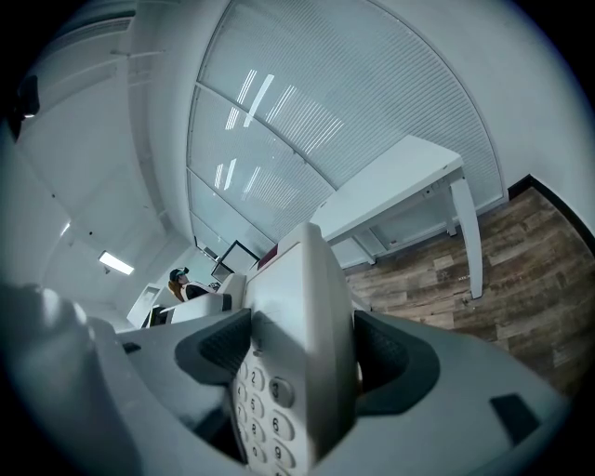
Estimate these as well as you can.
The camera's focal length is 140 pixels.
- closer to camera: the spot at (252, 201) or the spot at (256, 146)?
- The spot at (256, 146).
- Length of the straight line joining the spot at (270, 161) and the spot at (297, 184) in inches?
- 12.1 inches.
- Can you tell if the spot at (297, 184) is more than 70 inches away from the camera?
- No.
- Estimate the camera's range to the spot at (176, 236). Use inches.
- 144.6 inches.
